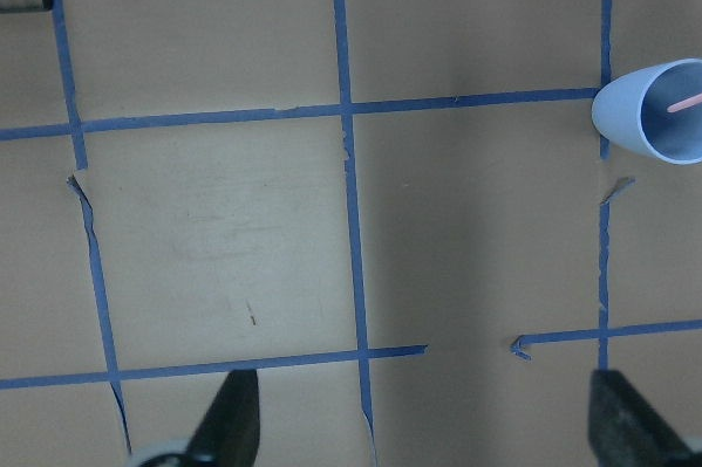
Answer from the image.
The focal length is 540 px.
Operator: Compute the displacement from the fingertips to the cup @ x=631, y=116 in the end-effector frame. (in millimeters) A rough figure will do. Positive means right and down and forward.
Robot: [177, -83, 263]
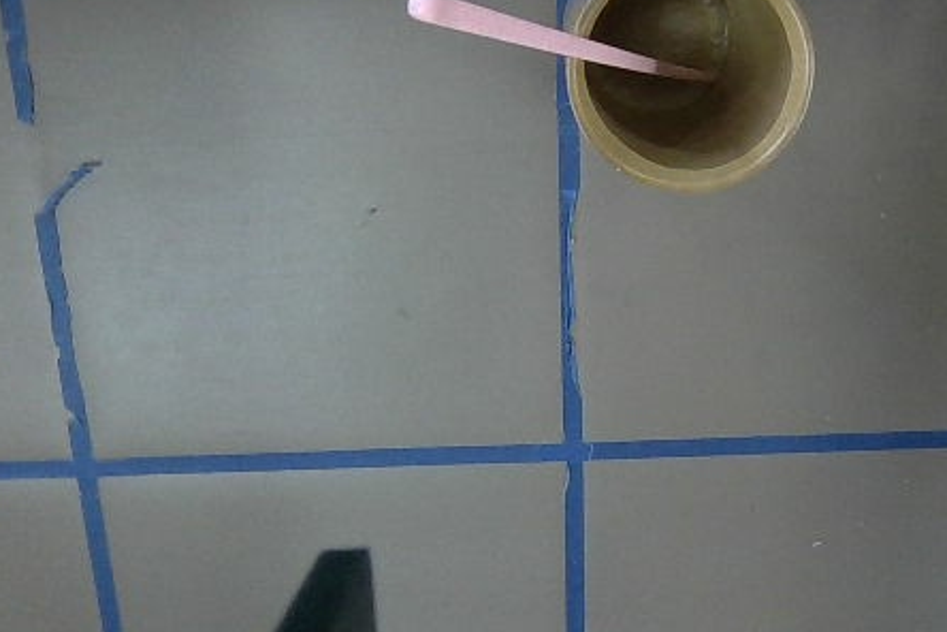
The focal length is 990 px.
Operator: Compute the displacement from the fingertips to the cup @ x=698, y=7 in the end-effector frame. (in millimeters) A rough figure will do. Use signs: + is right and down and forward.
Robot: [32, -113, 282]
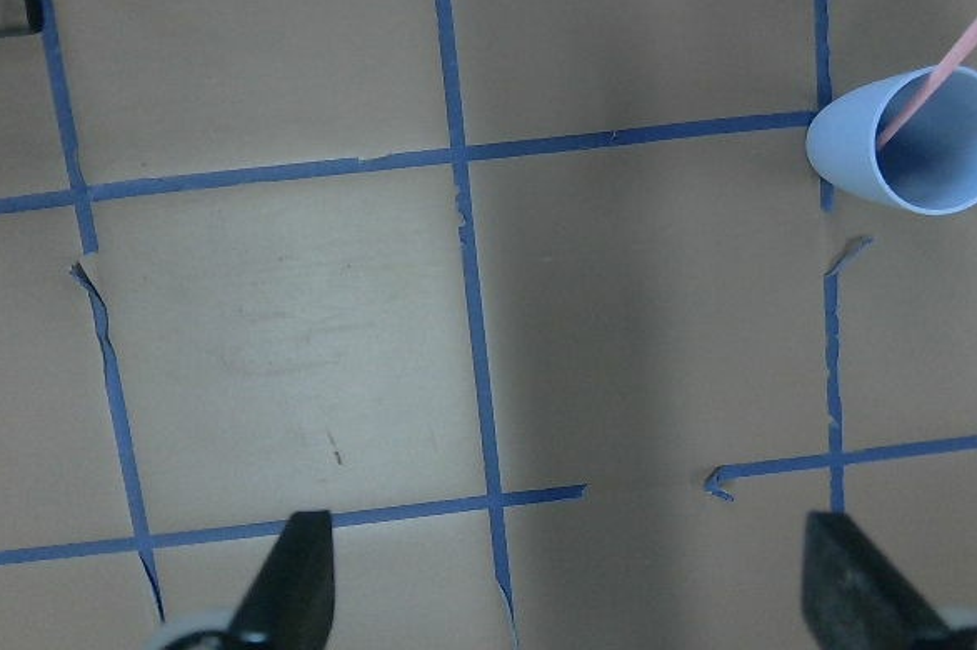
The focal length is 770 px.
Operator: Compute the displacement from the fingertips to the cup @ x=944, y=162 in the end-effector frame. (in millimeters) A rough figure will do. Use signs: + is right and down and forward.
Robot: [245, -77, 306]
